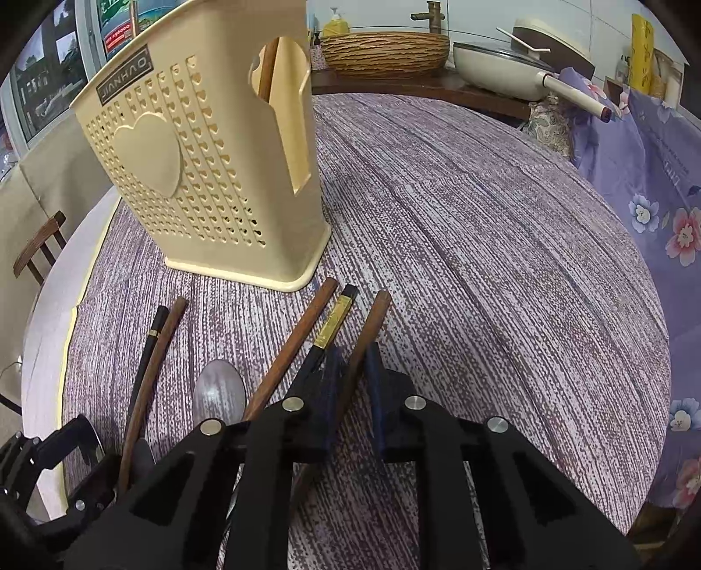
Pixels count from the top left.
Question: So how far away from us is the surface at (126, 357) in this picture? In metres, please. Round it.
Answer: About 0.13 meters.

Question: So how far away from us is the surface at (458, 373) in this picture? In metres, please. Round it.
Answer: Depth: 0.12 meters.

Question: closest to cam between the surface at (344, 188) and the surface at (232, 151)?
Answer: That would be the surface at (232, 151).

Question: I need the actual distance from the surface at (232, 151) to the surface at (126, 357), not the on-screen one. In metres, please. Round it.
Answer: approx 0.16 meters

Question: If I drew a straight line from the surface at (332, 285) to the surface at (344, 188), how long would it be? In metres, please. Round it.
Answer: It comes to 0.10 meters.

